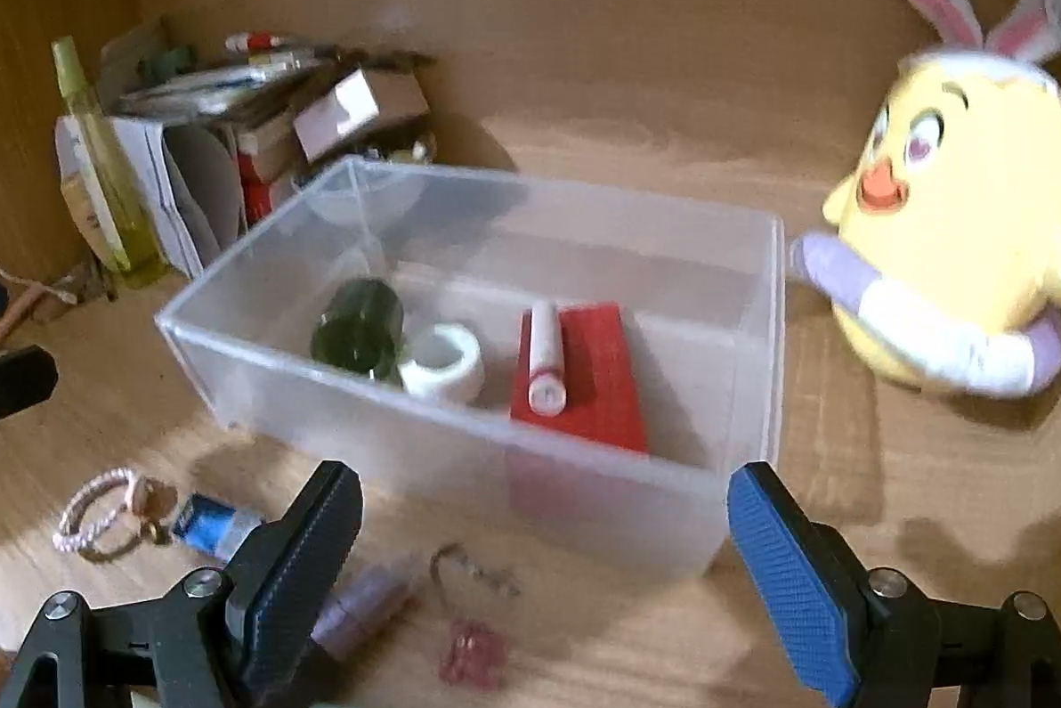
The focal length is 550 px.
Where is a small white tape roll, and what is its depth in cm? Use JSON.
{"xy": [440, 366], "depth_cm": 26.6}
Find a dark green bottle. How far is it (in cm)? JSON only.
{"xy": [360, 326], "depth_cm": 23.9}
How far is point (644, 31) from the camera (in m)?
0.312
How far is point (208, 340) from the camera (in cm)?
19.9
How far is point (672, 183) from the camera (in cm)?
37.3
